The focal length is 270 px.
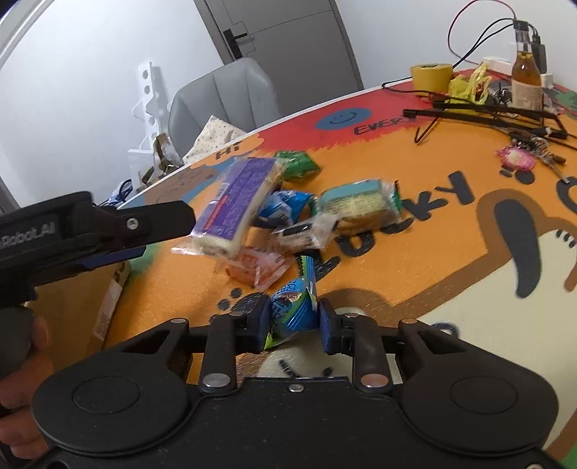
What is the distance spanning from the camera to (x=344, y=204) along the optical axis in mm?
212

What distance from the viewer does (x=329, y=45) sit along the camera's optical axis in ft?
5.133

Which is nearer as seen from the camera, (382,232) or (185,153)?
(382,232)

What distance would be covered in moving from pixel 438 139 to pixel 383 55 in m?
1.332

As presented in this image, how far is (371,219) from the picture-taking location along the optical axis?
0.202 metres

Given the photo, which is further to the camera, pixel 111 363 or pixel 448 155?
pixel 448 155

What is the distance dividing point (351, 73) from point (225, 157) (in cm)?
174.0

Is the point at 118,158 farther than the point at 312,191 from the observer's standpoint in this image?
Yes

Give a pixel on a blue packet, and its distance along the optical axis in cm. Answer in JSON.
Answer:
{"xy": [283, 206], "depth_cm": 22.4}

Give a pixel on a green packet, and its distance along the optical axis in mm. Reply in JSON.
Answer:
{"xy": [298, 164], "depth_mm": 290}

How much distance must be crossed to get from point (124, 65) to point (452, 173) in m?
2.152

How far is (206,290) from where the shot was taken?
0.230 metres

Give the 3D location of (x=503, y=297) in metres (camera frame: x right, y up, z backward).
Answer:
(0.130, -0.037, -0.129)

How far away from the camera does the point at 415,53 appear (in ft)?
2.994

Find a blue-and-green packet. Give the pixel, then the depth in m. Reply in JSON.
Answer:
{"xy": [292, 310], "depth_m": 0.128}

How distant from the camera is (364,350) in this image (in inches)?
2.87

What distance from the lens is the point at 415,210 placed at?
0.210 meters

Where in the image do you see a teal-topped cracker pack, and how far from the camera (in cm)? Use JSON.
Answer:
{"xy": [361, 206], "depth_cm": 20.5}

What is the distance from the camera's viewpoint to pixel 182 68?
1498 millimetres

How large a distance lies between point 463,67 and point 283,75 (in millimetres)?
1459

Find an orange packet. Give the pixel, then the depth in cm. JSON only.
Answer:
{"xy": [258, 269], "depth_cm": 19.5}

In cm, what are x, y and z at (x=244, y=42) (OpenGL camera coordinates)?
(-35.5, 133.8, -146.7)
